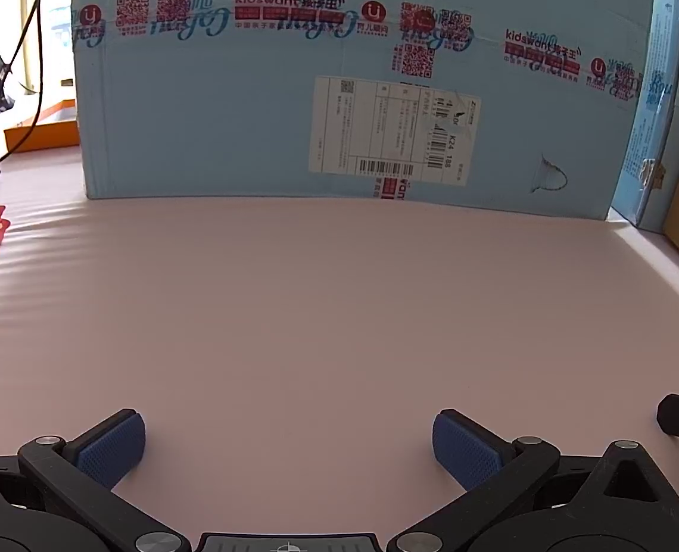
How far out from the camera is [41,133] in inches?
17.01

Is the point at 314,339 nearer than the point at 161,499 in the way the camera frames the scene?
No

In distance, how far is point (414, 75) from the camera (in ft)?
0.995

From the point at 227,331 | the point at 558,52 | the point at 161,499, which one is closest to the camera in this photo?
the point at 161,499

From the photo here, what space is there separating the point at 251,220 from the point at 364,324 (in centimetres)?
12.5

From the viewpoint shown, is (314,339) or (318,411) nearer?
(318,411)

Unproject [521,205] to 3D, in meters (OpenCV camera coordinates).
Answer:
(0.162, -0.064, 0.370)

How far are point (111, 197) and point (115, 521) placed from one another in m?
0.312

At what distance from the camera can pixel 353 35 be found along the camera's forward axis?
283 mm

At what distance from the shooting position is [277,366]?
7.26 inches

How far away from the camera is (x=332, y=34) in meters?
0.281

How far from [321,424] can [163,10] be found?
280 millimetres

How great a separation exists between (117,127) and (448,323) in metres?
0.265

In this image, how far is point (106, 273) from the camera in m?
0.229

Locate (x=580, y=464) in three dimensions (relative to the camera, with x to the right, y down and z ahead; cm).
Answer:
(5.9, 4.3, 8.8)

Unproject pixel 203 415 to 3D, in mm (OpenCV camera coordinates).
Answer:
(-51, 52, 156)

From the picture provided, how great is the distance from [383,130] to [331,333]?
7.24 inches

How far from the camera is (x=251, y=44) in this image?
0.904 ft

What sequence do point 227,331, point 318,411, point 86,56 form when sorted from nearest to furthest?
point 318,411, point 227,331, point 86,56

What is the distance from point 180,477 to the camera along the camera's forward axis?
131mm

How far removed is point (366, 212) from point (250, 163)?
9.4 centimetres

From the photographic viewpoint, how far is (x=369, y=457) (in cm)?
15.0
